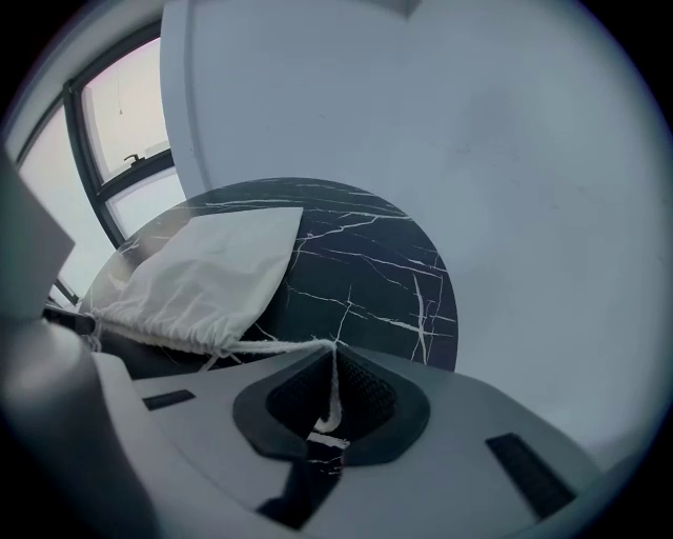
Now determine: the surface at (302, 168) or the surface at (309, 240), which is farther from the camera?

the surface at (302, 168)

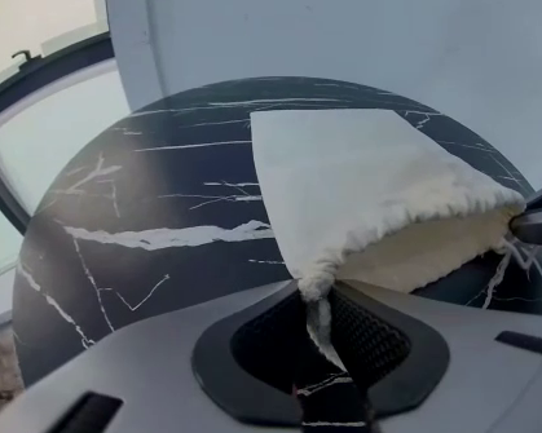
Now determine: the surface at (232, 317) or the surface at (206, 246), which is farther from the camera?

the surface at (206, 246)

